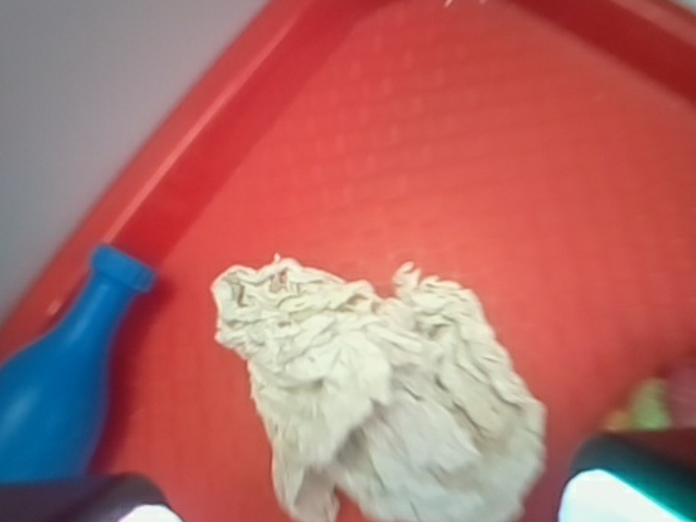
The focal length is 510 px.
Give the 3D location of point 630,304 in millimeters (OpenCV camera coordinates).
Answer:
(73, 11, 125)

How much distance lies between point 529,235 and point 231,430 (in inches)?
3.70

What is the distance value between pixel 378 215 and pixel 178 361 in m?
0.07

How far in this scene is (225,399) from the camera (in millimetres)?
132

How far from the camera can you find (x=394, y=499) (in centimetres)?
9.8

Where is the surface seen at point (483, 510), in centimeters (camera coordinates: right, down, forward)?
(2.9, 5.3, 10.2)

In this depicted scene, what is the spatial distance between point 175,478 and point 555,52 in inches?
6.22

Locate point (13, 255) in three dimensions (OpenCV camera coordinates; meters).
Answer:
(-0.087, -0.002, 0.132)

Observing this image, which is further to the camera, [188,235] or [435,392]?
[188,235]

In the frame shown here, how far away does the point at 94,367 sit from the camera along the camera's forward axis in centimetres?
12.7

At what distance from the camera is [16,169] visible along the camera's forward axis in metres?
0.12

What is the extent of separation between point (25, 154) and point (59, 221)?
0.87 inches

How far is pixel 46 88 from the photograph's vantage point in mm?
117

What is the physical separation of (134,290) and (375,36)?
100 mm

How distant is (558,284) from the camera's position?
0.13 m

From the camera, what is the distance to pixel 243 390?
0.435 feet

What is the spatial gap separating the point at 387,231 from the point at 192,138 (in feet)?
0.19

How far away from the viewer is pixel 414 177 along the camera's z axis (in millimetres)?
141

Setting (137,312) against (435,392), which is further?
(137,312)

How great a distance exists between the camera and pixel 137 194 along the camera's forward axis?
0.14 meters
